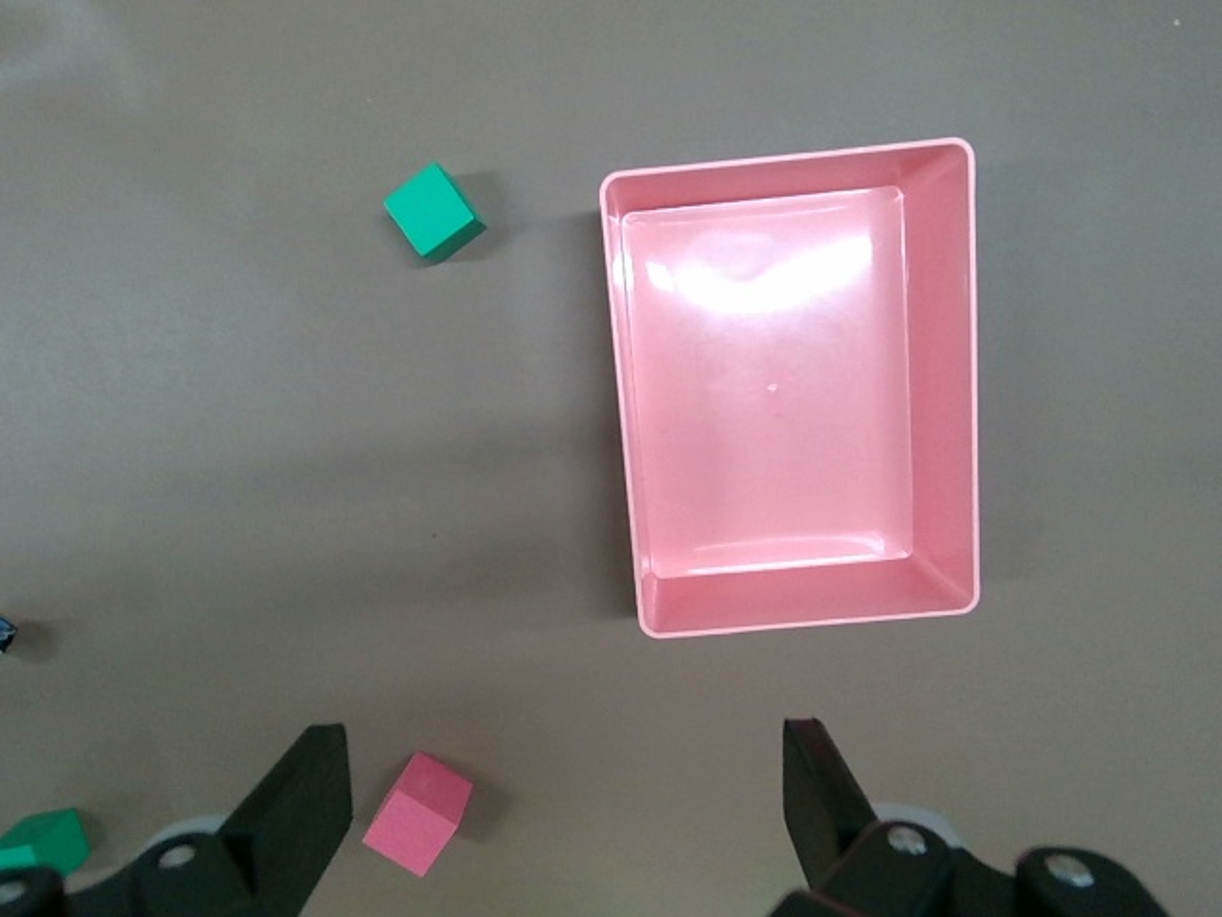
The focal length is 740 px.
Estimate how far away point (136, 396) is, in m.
0.61
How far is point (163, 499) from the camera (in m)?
0.63
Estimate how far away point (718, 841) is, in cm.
66.9
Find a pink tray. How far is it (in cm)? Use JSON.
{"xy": [795, 291], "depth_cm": 57.8}
